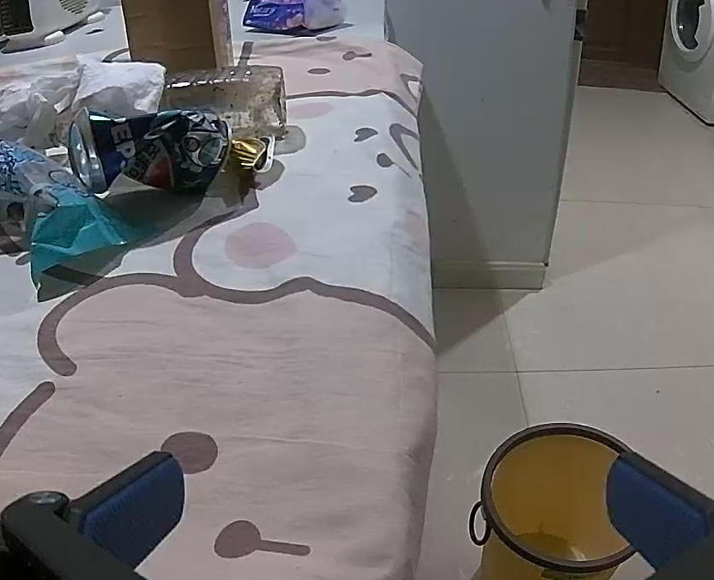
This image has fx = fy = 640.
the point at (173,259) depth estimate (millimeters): 387
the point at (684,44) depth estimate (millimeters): 2673
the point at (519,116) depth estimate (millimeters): 1373
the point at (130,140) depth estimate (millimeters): 390
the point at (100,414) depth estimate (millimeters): 281
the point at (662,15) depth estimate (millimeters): 3050
